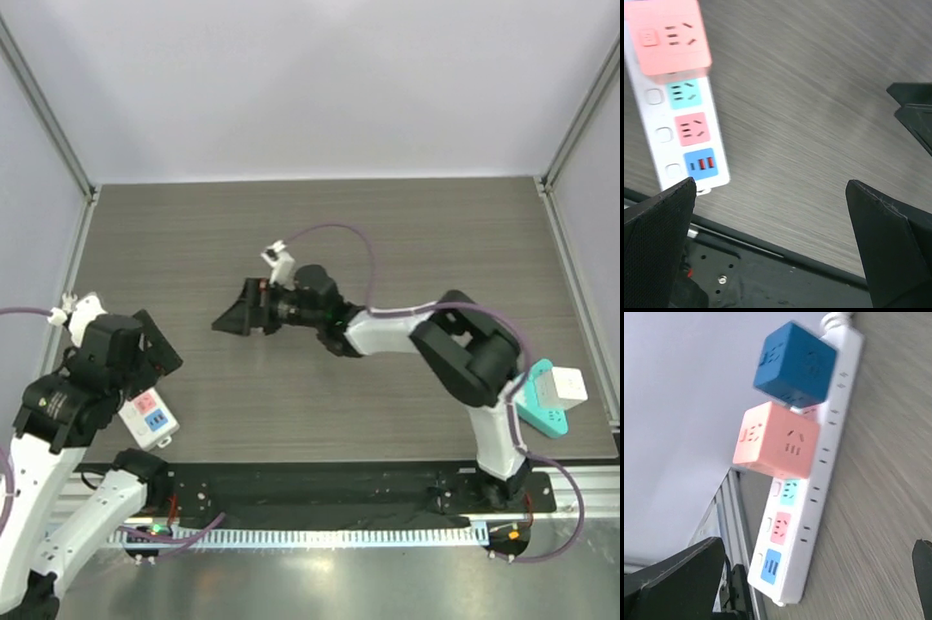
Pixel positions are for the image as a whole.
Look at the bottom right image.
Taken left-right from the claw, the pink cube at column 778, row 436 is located 40mm to the left.
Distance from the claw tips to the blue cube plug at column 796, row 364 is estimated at 233mm.
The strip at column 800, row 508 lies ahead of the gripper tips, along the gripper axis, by 134mm.
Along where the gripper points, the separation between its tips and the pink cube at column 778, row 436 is 172mm.
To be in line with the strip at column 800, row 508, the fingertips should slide 20mm to the left.
